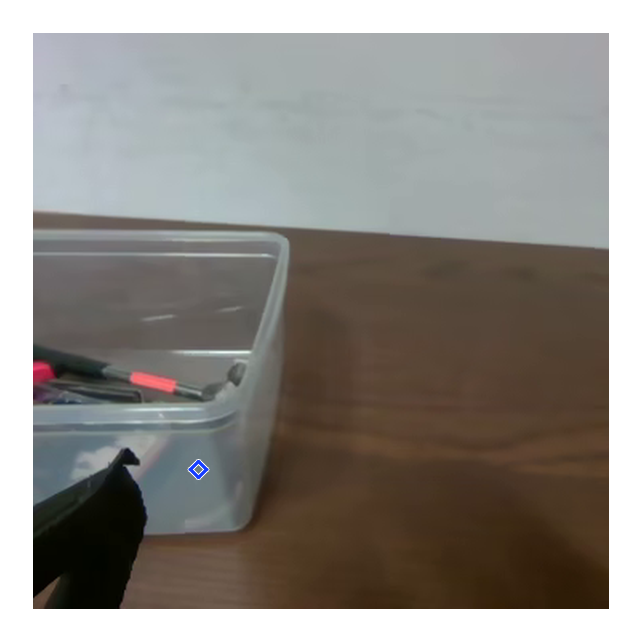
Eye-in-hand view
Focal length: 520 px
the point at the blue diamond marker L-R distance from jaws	86 mm to the left.
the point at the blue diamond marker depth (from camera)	237 mm.
